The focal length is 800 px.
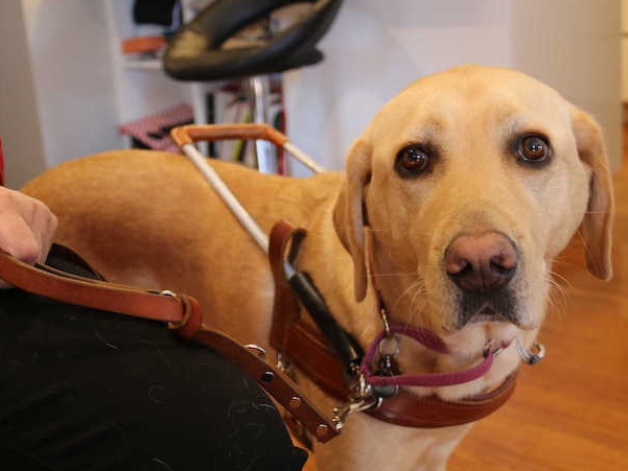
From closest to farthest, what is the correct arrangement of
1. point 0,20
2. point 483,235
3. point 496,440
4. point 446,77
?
1. point 483,235
2. point 446,77
3. point 496,440
4. point 0,20

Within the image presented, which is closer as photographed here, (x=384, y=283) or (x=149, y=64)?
(x=384, y=283)

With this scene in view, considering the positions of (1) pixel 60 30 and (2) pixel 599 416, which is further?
(1) pixel 60 30

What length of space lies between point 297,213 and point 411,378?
0.39 meters

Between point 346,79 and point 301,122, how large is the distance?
0.26 meters

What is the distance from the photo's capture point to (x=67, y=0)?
350cm

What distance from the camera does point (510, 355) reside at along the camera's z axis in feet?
3.75

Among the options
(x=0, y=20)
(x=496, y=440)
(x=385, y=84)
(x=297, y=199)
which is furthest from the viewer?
(x=0, y=20)

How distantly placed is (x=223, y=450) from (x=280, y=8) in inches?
93.9

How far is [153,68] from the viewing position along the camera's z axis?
3.62 m

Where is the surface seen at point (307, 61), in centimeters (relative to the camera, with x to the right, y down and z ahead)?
(-2, -55, 252)

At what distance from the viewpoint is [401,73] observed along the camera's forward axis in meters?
2.81

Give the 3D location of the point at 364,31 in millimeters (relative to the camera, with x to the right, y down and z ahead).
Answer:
(177, -723, 2851)

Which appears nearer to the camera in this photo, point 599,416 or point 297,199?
point 297,199

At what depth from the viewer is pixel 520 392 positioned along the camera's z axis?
2.04 meters

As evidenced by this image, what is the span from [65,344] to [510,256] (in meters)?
0.48

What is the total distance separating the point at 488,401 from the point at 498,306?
257 mm

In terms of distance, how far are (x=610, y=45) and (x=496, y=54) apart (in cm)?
102

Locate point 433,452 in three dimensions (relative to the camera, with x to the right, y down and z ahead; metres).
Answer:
(0.18, 0.33, 1.21)

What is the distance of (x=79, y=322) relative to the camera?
0.80 metres

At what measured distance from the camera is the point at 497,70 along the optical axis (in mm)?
1077

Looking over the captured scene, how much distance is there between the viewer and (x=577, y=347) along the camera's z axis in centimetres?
228

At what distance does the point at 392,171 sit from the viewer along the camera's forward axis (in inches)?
41.3
